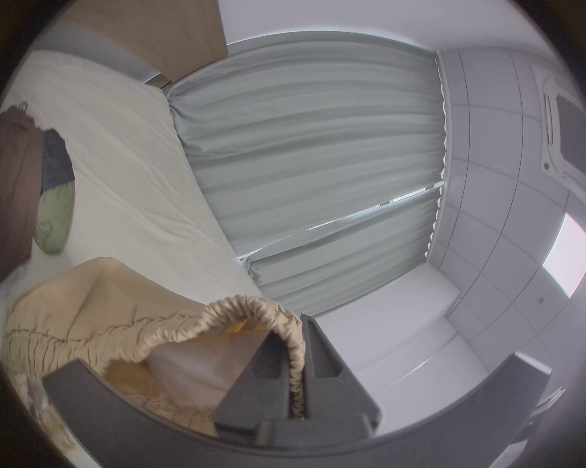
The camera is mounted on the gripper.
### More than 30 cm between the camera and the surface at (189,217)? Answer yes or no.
yes

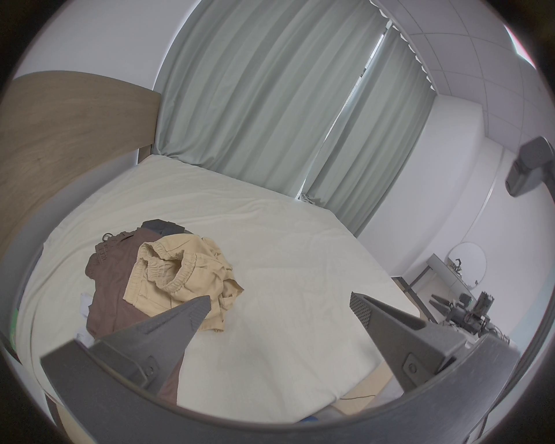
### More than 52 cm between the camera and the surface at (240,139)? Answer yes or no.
yes

